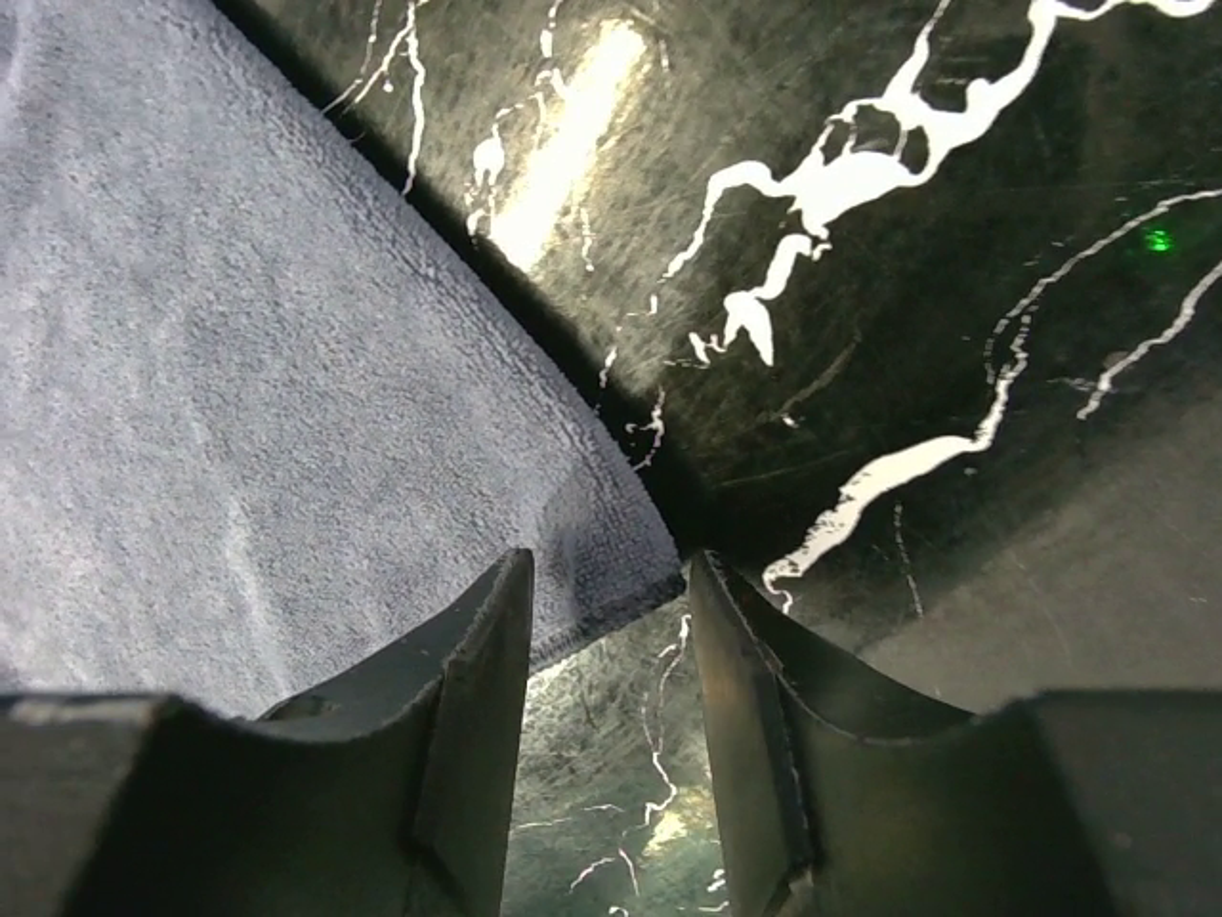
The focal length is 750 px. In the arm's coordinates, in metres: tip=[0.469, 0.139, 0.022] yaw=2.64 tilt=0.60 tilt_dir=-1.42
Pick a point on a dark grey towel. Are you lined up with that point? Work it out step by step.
Dark grey towel: at (281, 425)
Going straight down, the gripper lands at: (611, 562)
Error right in the picture: about -0.089 m
Error up in the picture: about 0.015 m
Picture right, in the arm's axes = (cos(yaw), sin(yaw)) = (cos(2.64), sin(2.64)) = (-0.877, 0.481)
Picture up, in the arm's axes = (-sin(yaw), cos(yaw)) = (-0.481, -0.877)
Move = error right * picture right + error up * picture up = -0.089 * (-0.877, 0.481) + 0.015 * (-0.481, -0.877) = (0.071, -0.056) m
Goal = tip + move = (0.469, 0.139) + (0.071, -0.056) = (0.540, 0.083) m
Length of the move = sqrt(0.071^2 + (-0.056)^2) = 0.090 m
Lined up (within 0.02 m)? 0.090 >= 0.02, so no
